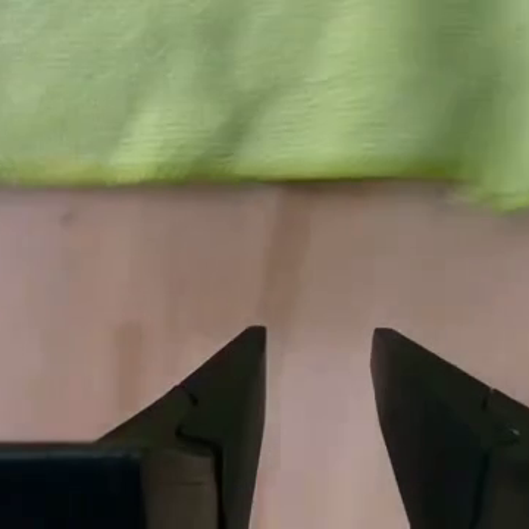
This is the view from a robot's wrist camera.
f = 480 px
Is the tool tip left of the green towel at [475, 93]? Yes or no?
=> yes
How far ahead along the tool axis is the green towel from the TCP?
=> 0.038 m
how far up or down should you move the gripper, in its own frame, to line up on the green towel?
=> up 0.056 m
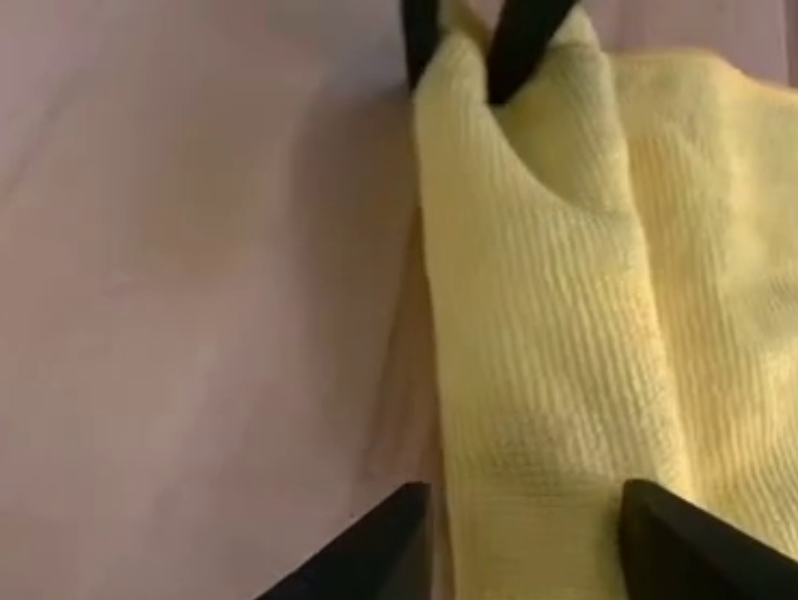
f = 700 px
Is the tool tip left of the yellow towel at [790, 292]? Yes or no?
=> yes
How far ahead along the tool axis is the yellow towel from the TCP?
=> 0.067 m
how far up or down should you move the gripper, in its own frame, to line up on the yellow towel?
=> up 0.019 m
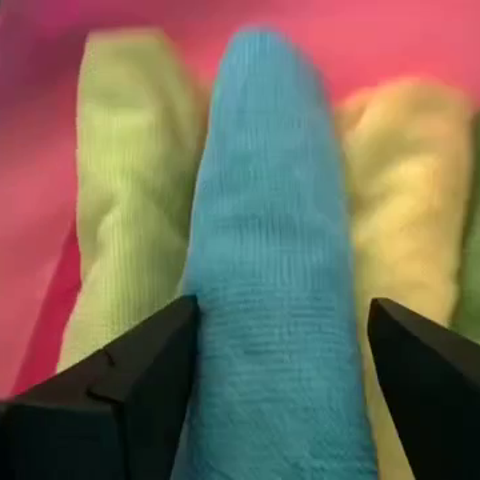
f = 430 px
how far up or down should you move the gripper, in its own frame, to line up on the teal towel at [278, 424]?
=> down 0.010 m
